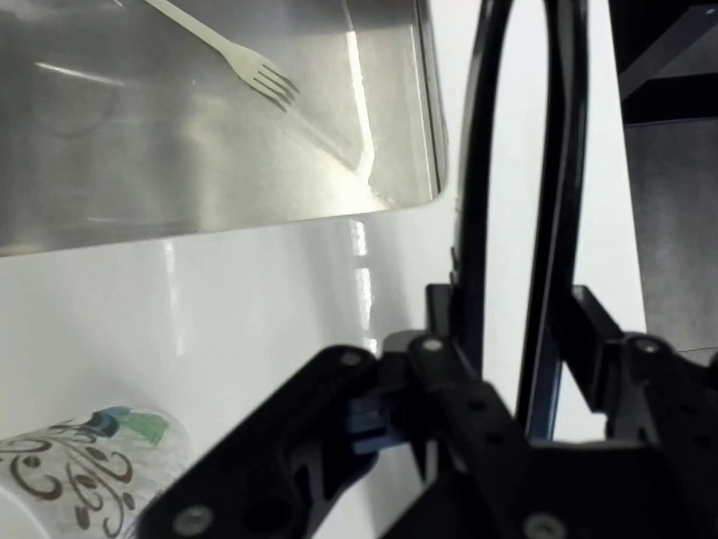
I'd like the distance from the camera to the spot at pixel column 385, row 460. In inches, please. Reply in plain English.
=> The camera sees the spot at pixel column 385, row 460 at a depth of 10.6 inches.
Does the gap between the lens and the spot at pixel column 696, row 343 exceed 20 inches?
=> yes
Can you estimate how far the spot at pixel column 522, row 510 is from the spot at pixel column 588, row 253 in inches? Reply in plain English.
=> Taking depth into account, the spot at pixel column 588, row 253 and the spot at pixel column 522, row 510 are 8.2 inches apart.
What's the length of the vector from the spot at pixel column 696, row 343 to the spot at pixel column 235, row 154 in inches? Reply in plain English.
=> Measured point to point, the spot at pixel column 696, row 343 and the spot at pixel column 235, row 154 are 40.5 inches apart.
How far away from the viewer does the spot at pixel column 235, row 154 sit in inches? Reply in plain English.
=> From the lens, the spot at pixel column 235, row 154 is about 17.9 inches away.
